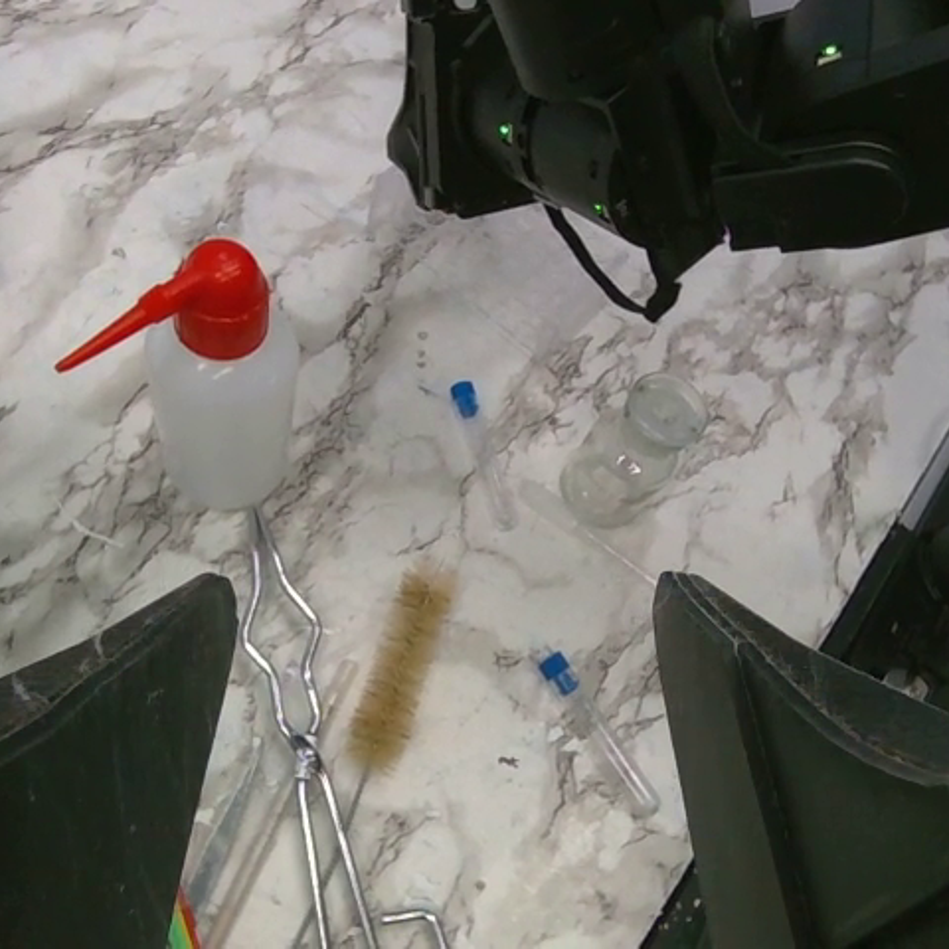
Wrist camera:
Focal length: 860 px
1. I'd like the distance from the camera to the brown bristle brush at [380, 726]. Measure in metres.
0.376 m
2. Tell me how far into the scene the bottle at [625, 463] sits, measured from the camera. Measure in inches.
15.9 in
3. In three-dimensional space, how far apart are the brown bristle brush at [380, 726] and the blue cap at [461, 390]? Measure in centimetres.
18.1 cm
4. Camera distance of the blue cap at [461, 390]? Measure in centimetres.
46.0 cm
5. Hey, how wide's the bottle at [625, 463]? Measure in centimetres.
4.3 cm
